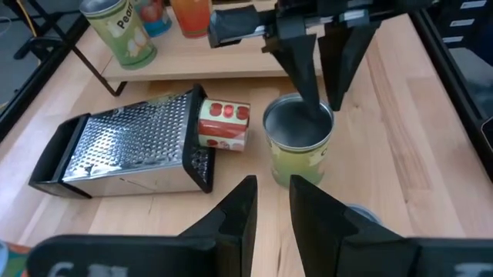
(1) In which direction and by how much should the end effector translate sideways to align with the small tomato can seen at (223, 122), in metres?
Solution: Left by 0.041 m.
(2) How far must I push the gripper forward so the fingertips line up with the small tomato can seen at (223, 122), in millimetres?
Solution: 189 mm.
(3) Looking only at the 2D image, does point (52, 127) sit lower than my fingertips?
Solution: No.
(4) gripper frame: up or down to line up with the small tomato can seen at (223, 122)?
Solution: Down.
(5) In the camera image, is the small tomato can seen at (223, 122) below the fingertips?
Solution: No.
